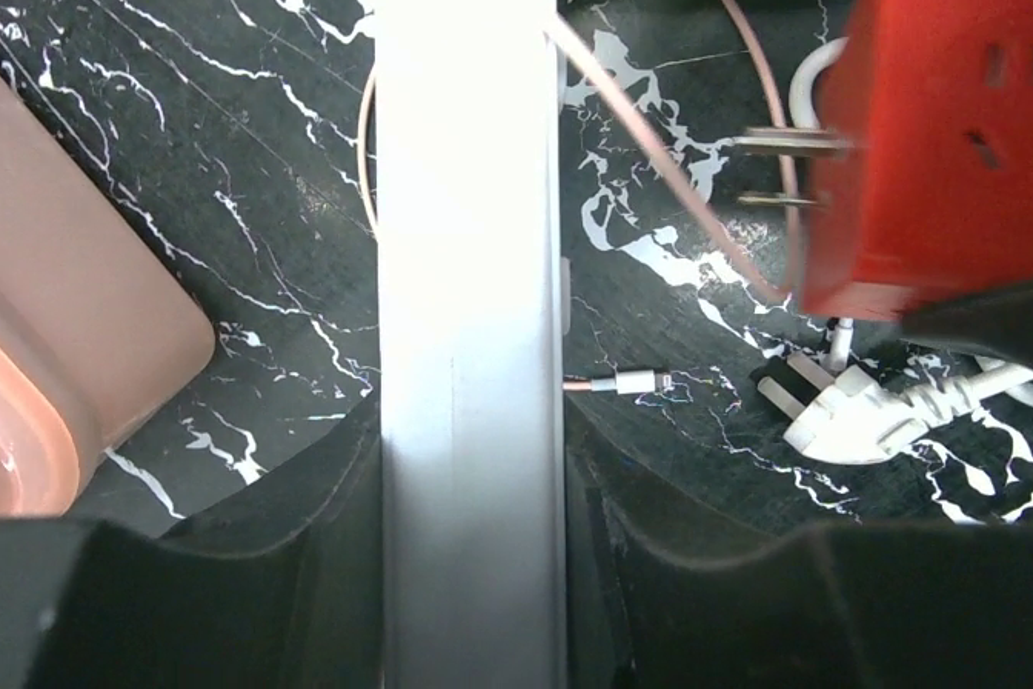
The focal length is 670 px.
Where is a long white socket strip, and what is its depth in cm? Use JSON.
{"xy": [468, 228], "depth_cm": 11.2}
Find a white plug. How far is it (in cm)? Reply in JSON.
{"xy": [860, 412], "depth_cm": 21.2}
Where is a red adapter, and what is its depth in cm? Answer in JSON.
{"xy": [983, 120], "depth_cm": 10.7}
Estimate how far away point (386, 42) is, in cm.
11.3
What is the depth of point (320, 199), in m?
0.254
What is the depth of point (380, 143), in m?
0.113
